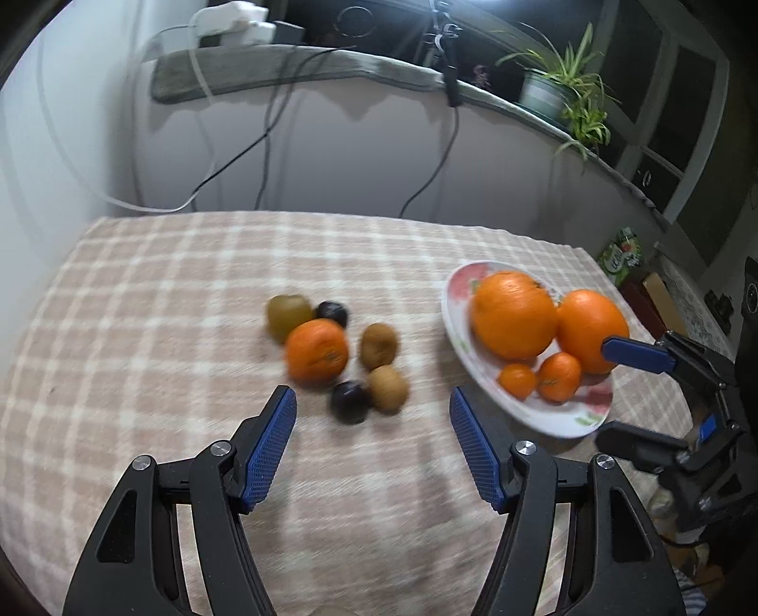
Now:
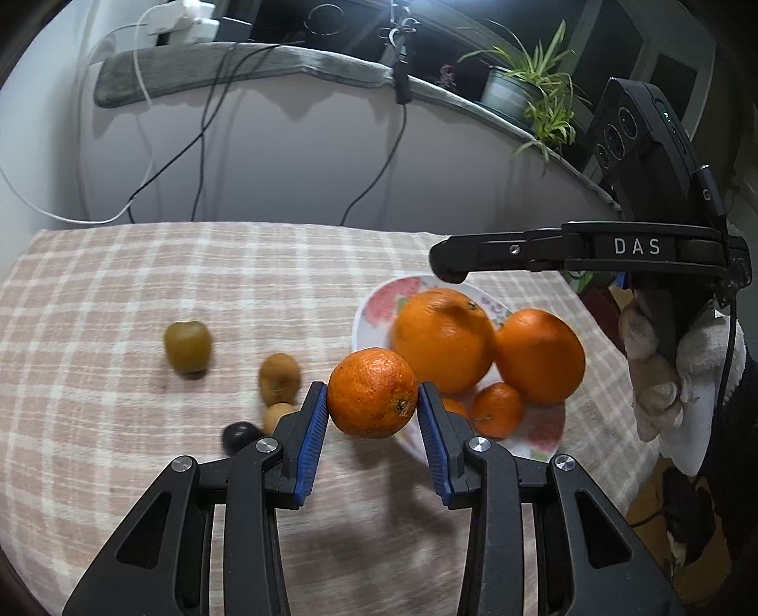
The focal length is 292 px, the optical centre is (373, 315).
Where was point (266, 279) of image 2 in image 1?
[349, 263]
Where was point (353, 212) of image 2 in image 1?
[410, 208]
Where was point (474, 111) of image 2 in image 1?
[518, 113]
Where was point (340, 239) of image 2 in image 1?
[409, 230]
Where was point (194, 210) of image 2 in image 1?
[257, 203]
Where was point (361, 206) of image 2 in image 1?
[417, 203]
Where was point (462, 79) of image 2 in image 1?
[495, 78]
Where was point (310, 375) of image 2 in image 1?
[402, 346]
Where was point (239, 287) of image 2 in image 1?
[326, 269]
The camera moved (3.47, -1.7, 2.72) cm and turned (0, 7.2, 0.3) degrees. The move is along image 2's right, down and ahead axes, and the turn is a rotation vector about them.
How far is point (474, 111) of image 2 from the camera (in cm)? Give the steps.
In image 1: (518, 113)
Lens distortion: too large to triangulate
Estimated depth ≈ 37.1 cm
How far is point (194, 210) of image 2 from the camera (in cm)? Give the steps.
In image 1: (257, 203)
Lens distortion: too large to triangulate
Estimated depth ≈ 37.2 cm
